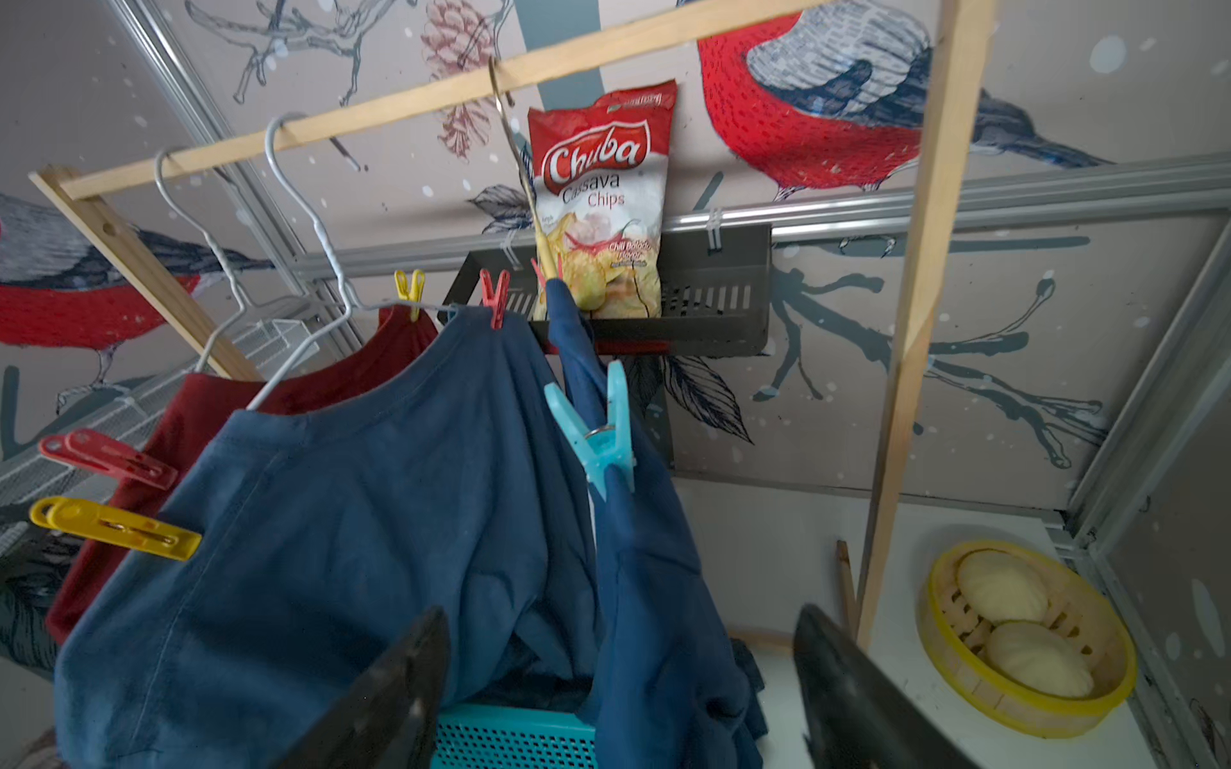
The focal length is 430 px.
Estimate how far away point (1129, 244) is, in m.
0.434
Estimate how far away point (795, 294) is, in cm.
57.6
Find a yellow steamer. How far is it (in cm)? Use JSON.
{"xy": [1025, 627], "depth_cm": 44.6}
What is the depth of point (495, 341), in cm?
42.1
